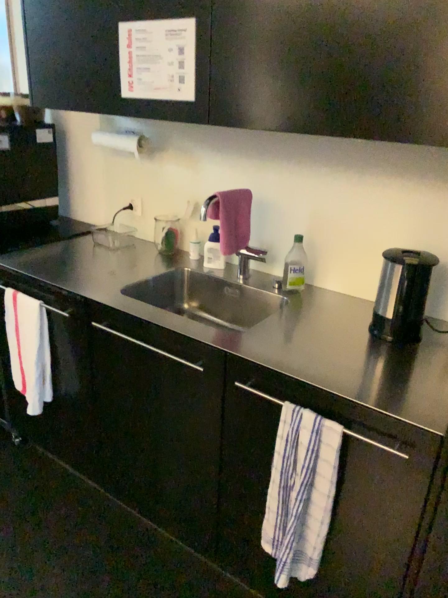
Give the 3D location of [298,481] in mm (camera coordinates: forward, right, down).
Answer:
(1213, 185, 462)

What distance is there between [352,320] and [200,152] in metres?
0.89

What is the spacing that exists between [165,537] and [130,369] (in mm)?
651

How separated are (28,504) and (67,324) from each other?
2.46ft

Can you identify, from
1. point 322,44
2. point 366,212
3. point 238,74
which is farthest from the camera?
point 366,212

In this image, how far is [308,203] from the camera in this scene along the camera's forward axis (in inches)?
67.5

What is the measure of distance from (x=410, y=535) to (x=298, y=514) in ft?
0.89

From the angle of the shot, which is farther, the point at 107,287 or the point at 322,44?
the point at 107,287

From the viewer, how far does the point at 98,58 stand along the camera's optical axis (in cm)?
162

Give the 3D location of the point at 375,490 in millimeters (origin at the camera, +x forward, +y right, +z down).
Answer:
(1167, 360, 466)

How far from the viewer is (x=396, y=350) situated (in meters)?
1.34

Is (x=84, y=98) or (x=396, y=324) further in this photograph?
(x=84, y=98)

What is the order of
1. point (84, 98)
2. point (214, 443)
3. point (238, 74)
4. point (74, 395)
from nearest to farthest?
point (238, 74) < point (214, 443) < point (84, 98) < point (74, 395)

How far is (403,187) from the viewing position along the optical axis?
151cm

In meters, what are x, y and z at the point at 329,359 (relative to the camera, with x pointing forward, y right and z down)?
(1.27, 0.27, 0.17)

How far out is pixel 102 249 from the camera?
215 centimetres

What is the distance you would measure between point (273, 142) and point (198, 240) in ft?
1.62

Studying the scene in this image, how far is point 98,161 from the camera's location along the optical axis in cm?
226

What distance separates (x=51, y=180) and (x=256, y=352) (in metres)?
1.52

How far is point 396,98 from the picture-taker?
1124mm

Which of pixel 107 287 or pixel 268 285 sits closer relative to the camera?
pixel 107 287

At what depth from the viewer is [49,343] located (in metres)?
1.81

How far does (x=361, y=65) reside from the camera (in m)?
1.15
